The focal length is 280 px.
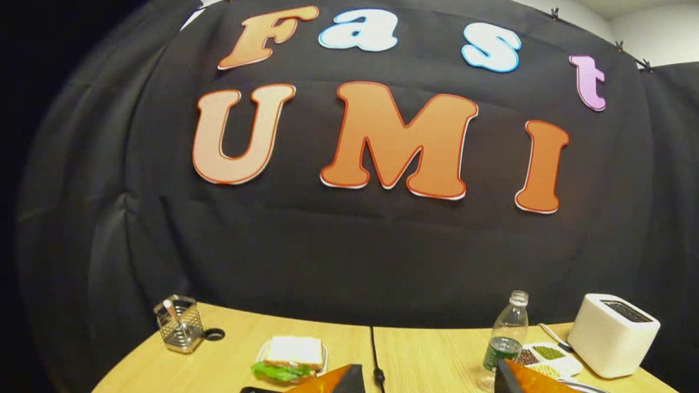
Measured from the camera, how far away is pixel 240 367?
39.3cm

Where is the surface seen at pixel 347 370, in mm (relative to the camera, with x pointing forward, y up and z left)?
(123, -104, 7)

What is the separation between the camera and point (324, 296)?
667 millimetres

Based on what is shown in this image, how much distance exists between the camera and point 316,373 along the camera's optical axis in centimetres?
38.8

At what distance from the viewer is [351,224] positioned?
656mm

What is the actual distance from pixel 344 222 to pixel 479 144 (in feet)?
1.317

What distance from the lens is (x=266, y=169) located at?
26.97 inches

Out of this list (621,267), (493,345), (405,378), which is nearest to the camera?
(493,345)

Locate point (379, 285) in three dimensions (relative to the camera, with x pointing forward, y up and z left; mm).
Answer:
(646, -247, -69)

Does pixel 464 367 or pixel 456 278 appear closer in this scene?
pixel 464 367

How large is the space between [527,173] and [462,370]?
0.571 metres

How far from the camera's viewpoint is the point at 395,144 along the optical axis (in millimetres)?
651

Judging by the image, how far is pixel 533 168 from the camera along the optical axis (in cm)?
61.4

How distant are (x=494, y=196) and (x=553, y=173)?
206 mm

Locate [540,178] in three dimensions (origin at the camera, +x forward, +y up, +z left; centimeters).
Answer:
(60.9, 7.5, -49.7)

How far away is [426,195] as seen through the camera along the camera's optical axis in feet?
2.101

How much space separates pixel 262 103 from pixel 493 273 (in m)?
0.802

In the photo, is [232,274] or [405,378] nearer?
[405,378]

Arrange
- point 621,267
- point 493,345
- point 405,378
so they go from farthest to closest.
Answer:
point 621,267 → point 405,378 → point 493,345

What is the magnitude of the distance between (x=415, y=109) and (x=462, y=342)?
2.161ft

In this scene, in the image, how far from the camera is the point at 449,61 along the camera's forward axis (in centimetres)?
66.9

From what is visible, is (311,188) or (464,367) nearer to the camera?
(464,367)

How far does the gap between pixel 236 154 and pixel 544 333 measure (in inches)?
38.00
